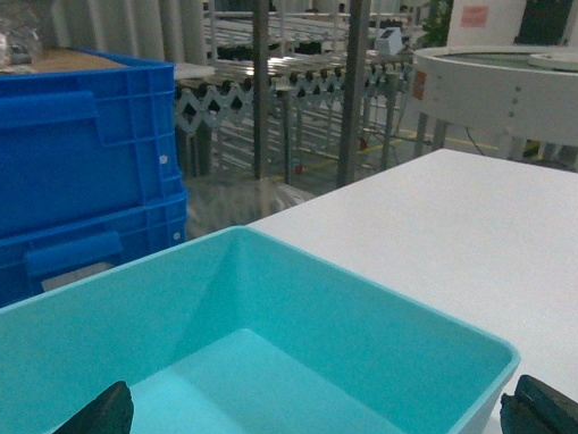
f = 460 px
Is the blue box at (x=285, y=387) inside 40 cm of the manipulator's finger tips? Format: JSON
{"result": true}

